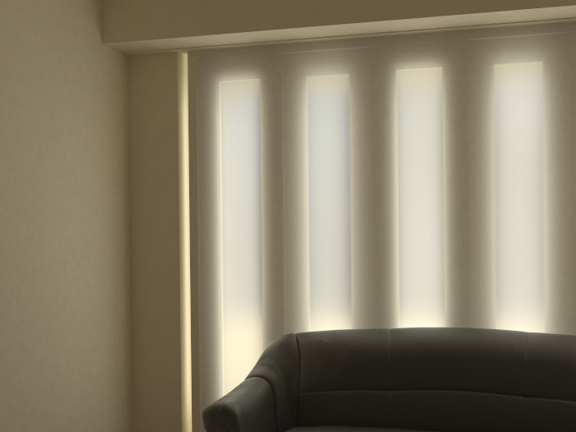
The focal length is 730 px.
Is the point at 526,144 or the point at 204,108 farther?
the point at 204,108

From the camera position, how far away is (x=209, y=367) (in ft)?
15.0

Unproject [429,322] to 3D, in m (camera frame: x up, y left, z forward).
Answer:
(-0.61, -0.81, 4.17)

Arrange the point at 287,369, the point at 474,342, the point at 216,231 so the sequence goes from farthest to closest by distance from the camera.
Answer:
the point at 216,231, the point at 287,369, the point at 474,342

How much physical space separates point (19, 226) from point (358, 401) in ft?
6.39

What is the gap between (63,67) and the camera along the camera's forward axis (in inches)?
161

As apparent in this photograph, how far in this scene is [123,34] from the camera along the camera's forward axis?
14.6ft

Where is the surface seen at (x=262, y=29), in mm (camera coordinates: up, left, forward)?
(1061, 146, 4181)

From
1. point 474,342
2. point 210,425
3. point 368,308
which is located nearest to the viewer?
point 210,425

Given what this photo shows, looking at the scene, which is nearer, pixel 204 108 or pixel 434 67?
pixel 434 67

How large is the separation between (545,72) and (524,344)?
150 cm

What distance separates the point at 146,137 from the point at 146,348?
1356mm

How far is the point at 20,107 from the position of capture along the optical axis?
12.3 feet

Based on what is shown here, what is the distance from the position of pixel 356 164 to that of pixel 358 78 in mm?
503

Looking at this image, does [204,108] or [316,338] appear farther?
[204,108]

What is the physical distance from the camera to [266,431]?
12.2 feet

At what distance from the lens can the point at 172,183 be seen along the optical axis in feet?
15.3

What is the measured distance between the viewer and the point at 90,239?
14.2 feet

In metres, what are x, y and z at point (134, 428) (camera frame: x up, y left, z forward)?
(-1.37, 0.99, 4.73)

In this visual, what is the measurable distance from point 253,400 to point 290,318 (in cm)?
82

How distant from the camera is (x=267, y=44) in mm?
4469

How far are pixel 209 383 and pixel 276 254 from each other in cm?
92

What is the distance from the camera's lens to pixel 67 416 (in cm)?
406
